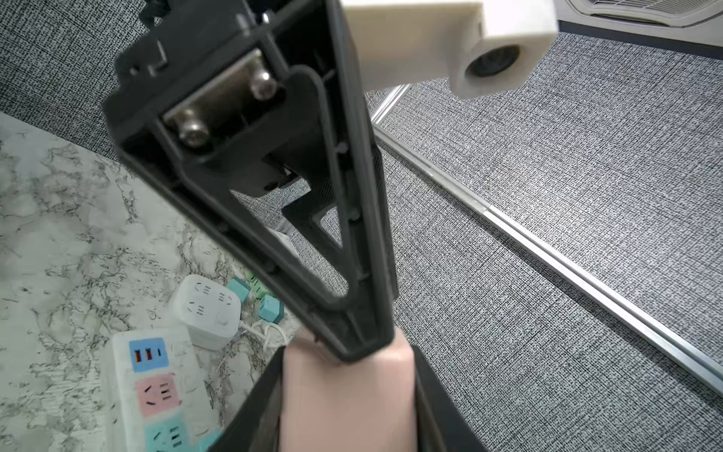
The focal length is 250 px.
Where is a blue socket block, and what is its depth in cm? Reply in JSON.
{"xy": [149, 356], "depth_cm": 28.1}
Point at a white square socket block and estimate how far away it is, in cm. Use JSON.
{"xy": [204, 306], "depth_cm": 38.5}
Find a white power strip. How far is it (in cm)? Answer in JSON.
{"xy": [159, 413], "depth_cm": 24.9}
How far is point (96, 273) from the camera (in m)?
0.342
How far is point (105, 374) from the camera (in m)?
0.264
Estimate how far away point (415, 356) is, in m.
0.085
